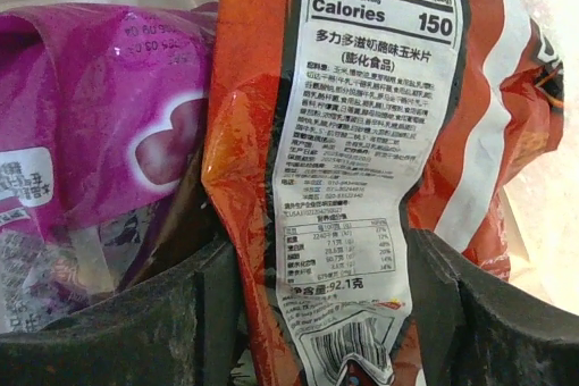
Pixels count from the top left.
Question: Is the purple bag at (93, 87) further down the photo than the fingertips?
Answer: no

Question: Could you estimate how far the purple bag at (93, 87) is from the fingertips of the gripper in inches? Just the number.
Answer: 3

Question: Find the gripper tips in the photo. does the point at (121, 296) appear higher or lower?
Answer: lower

